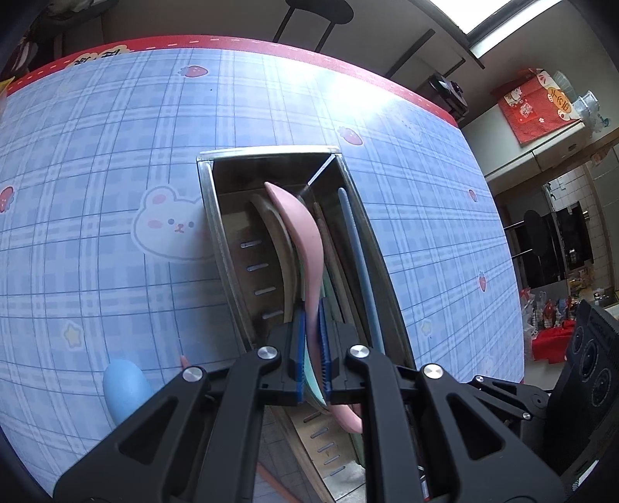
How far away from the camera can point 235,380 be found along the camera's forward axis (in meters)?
0.060

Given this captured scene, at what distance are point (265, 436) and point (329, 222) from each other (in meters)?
0.160

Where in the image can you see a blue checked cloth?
[96,163]

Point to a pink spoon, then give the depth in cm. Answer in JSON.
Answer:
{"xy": [305, 236], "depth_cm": 11.0}

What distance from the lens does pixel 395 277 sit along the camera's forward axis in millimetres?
202

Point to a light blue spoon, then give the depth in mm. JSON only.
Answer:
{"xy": [126, 387], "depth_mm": 90}

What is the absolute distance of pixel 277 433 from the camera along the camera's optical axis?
0.123 metres

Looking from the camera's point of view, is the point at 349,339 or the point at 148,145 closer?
the point at 349,339

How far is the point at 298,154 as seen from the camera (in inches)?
5.65

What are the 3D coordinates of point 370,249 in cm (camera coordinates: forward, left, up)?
(14.6, -3.8, -0.1)

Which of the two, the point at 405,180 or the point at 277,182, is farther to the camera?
the point at 405,180

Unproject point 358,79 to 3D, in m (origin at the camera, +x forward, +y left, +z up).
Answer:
(0.288, -0.074, 0.255)

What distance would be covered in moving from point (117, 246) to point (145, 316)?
0.047 metres

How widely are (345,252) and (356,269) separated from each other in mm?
15

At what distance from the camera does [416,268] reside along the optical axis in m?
0.218

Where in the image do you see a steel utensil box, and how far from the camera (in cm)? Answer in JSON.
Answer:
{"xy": [211, 201], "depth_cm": 10.9}

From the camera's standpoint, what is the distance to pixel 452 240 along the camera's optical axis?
10.39 inches

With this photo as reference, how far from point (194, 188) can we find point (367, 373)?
0.150m

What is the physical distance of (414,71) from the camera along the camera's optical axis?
997mm

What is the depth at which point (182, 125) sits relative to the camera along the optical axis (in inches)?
6.05

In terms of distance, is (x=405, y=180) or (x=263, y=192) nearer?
(x=263, y=192)
